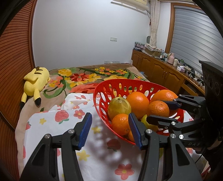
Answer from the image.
Operator: Depth estimate for the surface at 144,75, please. Measure in cm. Leave out the unit.
Robot: 178.9
Operator: Camera distance of the bed at 83,75 in cm? Leave out the unit.
Robot: 102.2
Operator: Is the white floral cloth at 46,125 at less than 8 centimeters from the camera? Yes or no?
Robot: No
Operator: For this image, determine the depth of the surface at 155,139. Measure in cm. Leave out the unit.
Robot: 6.1
Operator: Which of the surface at 124,159 and the surface at 73,136 is at the greater distance from the camera?
Robot: surface at 124,159
